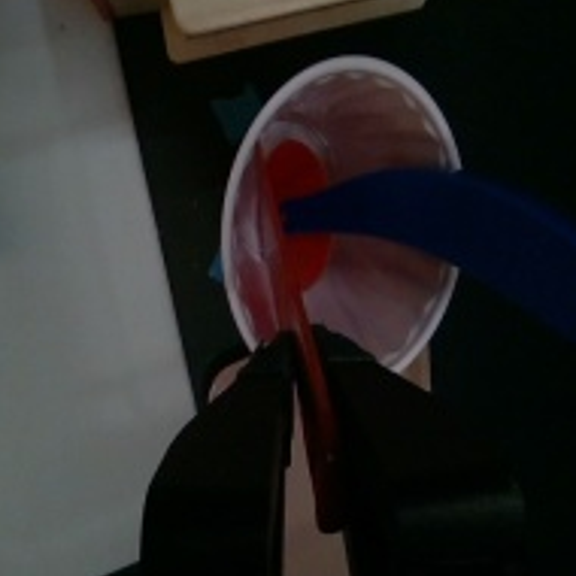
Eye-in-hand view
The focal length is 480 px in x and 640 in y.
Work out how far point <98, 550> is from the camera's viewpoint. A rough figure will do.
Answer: 312 millimeters
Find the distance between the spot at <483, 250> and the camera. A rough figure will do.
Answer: 183 millimeters
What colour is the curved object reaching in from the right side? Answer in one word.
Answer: Blue
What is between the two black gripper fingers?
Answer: A long, thin red object
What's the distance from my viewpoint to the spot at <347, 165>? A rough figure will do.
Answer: 258 millimeters
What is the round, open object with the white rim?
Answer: It is a cup.
